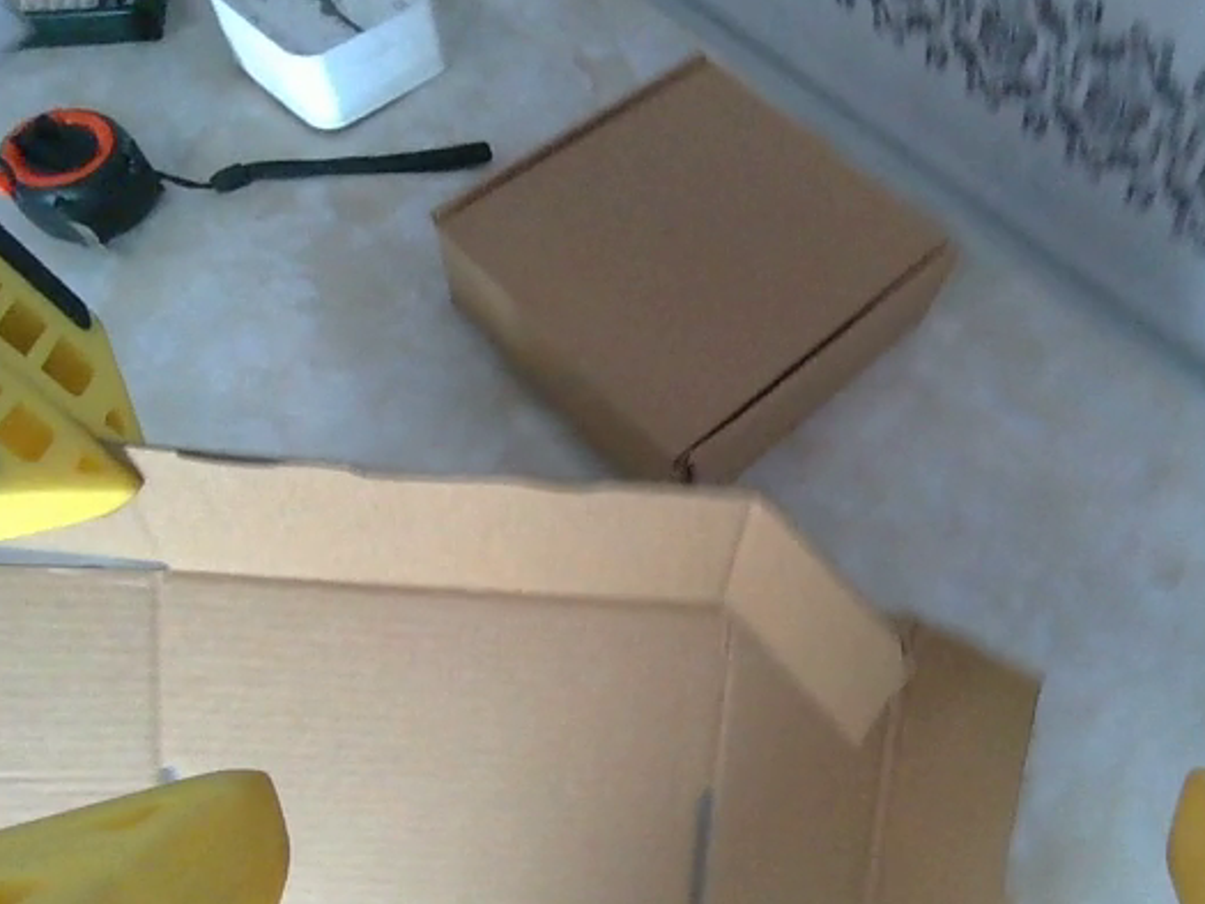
Q: Between the white clock @ (329, 10) and the finished folded box @ (679, 281), which is nearer the lens? Answer in a sentence.
A: The finished folded box is closest.
Q: Can you estimate how wide the finished folded box @ (679, 281) actually is? Answer in mm. Tell me briefly.
A: 163 millimeters wide.
Q: When you look at this photo, can you tell me which of the two, the panel @ (426, 769) or the tape measure @ (77, 164), is positioned farther away from the camera that took it? Answer in a sentence.
A: The tape measure is more distant.
